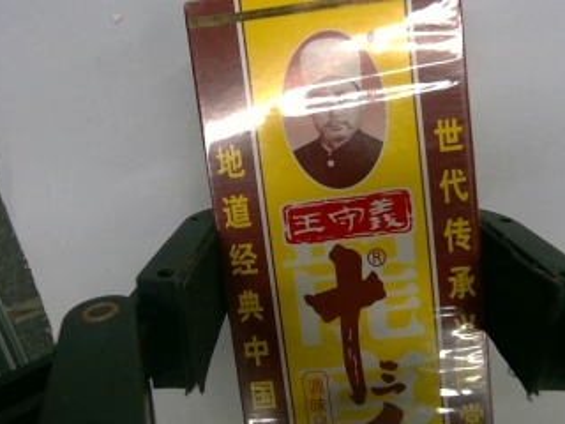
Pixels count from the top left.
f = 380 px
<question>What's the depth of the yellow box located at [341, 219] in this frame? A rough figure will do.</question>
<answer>3 inches</answer>
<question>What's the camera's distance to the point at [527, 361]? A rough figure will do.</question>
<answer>3 inches</answer>
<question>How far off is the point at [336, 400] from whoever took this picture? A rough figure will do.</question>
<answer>3 inches</answer>
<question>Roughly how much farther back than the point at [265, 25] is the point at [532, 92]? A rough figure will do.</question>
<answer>1 inch</answer>
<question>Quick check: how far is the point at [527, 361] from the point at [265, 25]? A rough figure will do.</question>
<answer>3 inches</answer>
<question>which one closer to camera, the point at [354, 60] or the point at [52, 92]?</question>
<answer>the point at [354, 60]</answer>
